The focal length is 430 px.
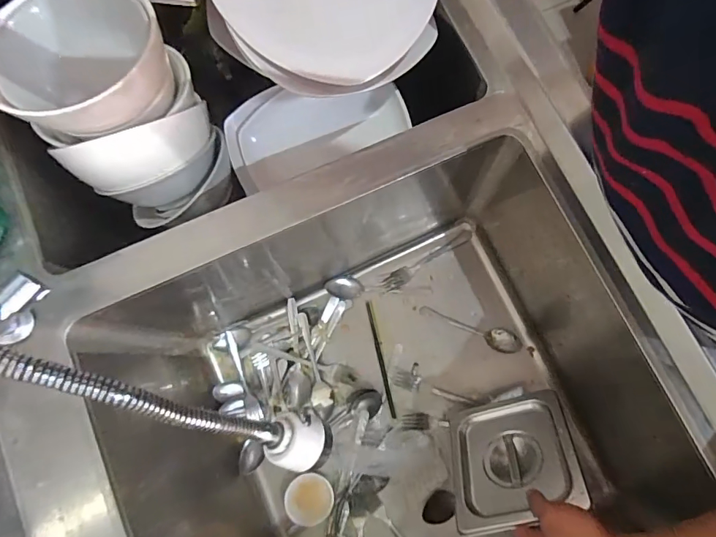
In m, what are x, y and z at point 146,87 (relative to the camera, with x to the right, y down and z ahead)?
(-0.206, -0.179, 0.449)

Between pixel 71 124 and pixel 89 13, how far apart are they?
0.144 m

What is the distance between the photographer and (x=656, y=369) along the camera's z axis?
15.28 inches

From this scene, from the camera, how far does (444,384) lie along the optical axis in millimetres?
685

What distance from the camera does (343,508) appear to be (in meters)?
0.657

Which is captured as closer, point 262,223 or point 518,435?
point 262,223

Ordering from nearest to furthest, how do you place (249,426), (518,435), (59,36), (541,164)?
(249,426), (541,164), (59,36), (518,435)

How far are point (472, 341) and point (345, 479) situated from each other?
0.293 meters

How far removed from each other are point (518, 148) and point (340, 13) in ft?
0.788

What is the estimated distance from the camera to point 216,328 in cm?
69.4

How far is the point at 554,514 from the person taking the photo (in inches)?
16.80

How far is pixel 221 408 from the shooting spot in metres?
0.691

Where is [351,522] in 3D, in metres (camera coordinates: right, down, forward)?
(-0.008, 0.385, 0.654)

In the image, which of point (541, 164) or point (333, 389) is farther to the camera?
point (333, 389)

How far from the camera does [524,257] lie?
22.61 inches

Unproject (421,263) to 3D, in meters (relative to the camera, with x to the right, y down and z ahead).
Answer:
(0.111, -0.008, 0.721)

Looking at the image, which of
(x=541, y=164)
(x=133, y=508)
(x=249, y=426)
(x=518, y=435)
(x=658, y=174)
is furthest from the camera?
(x=133, y=508)

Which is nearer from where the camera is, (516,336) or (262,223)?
(262,223)

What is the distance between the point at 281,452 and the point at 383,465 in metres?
0.347

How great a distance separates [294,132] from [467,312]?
0.390 metres

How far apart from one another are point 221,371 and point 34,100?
1.400 feet

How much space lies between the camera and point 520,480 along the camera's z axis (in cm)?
51.6

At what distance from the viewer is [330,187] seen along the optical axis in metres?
0.453
